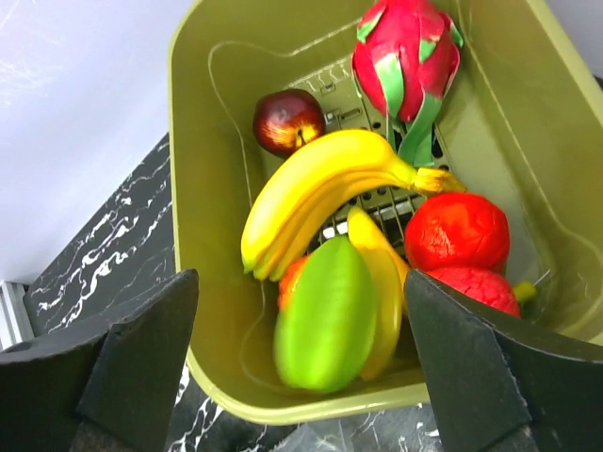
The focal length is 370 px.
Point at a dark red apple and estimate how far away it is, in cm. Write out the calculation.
Position in the image: (287, 121)
Edge pixels: (256, 139), (316, 101)
Apparent size = sqrt((316 - 256)^2 + (139 - 101)^2) = 71 px
Real size: about 7.3 cm
Depth = focal length * real size / apparent size = 370 * 7.3 / 71 = 38.0 cm
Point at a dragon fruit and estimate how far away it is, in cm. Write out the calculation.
Position in the image: (405, 56)
Edge pixels: (351, 63), (448, 90)
Apparent size = sqrt((448 - 351)^2 + (90 - 63)^2) = 101 px
Real size: about 9.3 cm
Depth = focal length * real size / apparent size = 370 * 9.3 / 101 = 34.1 cm
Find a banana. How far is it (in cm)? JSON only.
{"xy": [320, 188], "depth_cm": 30.5}
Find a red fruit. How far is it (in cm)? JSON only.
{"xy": [457, 231], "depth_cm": 26.9}
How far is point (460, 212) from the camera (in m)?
0.273
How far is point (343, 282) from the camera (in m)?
0.224
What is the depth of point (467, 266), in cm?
25.1
